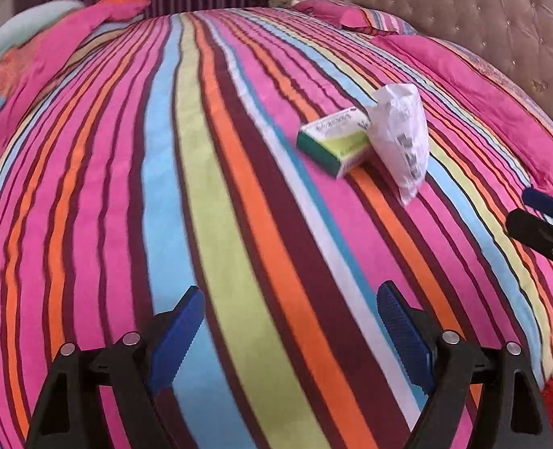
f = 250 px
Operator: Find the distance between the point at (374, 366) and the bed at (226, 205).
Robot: 148 millimetres
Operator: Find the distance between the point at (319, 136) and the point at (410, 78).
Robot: 421 millimetres
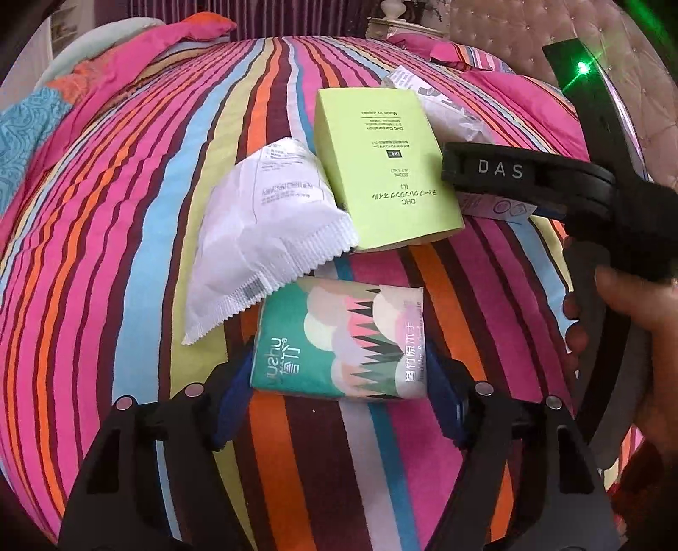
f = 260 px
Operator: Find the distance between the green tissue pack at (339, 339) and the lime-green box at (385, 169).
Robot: 72 millimetres
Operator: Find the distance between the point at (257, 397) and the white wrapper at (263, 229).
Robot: 71 millimetres
